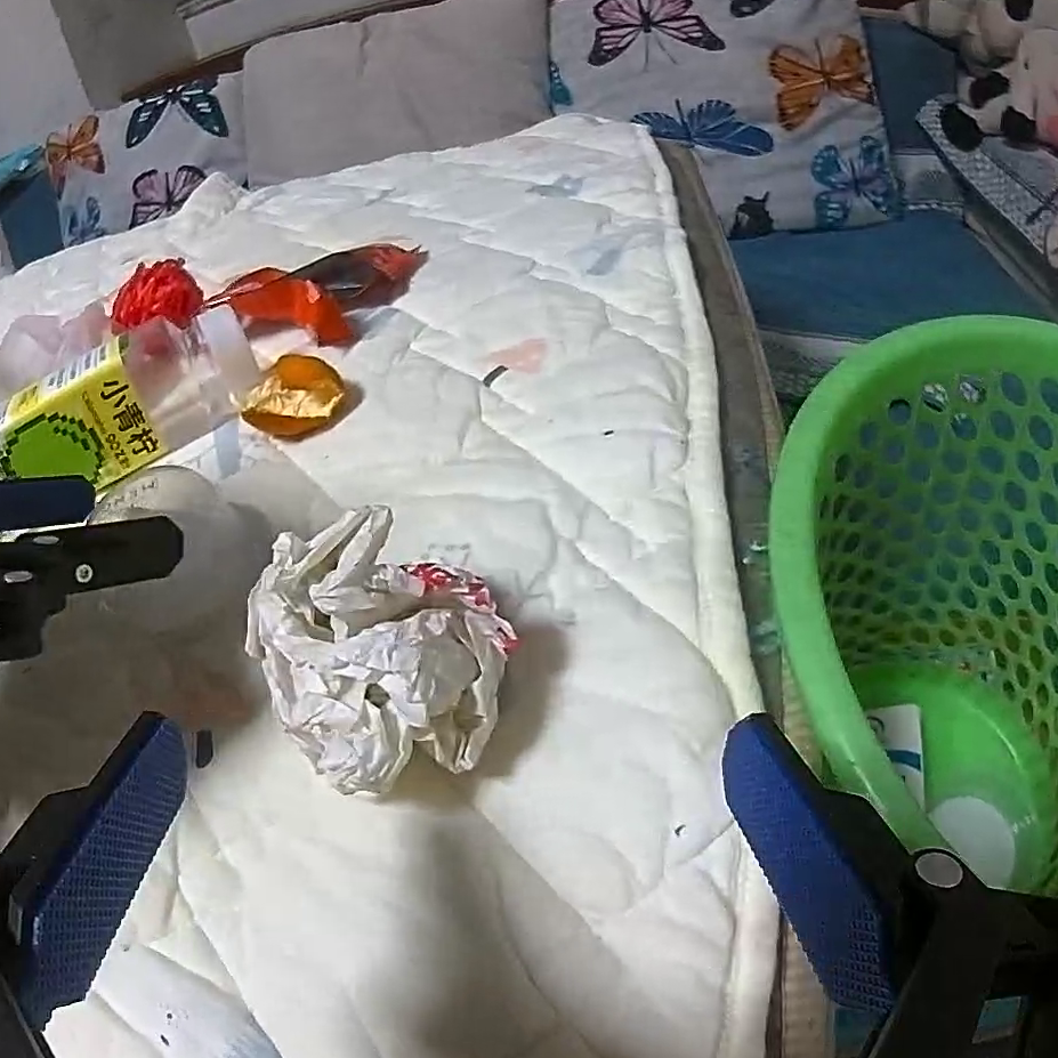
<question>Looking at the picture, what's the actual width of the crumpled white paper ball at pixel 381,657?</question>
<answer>About 5.8 cm.</answer>
